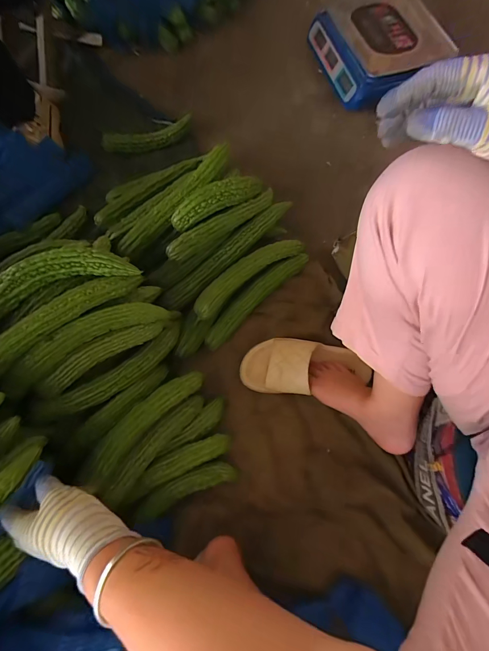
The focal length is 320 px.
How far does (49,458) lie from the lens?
566mm

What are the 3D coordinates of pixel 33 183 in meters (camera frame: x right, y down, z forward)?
(-0.466, -0.314, 0.709)

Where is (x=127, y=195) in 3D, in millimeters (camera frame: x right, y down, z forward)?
(-252, -280, 694)

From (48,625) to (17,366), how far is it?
0.324 m

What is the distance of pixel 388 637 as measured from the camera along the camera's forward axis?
1.565 ft

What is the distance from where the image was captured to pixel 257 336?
2.155ft

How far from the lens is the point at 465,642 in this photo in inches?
10.41

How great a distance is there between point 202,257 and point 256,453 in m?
0.387

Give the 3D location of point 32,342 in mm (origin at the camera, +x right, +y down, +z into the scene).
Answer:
(-306, 25, 463)

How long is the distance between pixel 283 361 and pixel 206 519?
29.9cm

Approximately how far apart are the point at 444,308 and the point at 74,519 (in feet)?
1.359

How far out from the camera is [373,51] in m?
0.749

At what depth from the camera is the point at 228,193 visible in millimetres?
594

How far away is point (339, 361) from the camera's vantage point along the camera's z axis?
0.627 m

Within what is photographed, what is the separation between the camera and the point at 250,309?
664 mm

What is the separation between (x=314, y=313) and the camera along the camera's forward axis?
69.3 cm

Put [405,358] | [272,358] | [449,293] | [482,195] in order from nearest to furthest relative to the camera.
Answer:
[482,195], [449,293], [405,358], [272,358]

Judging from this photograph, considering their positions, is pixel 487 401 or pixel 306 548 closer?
pixel 487 401

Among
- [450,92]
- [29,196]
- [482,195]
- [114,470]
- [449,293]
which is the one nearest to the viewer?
[450,92]

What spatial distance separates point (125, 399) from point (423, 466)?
0.501 m

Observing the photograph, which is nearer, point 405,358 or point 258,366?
point 405,358

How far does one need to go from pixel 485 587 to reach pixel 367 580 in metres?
0.278

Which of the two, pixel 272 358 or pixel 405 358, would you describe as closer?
pixel 405 358
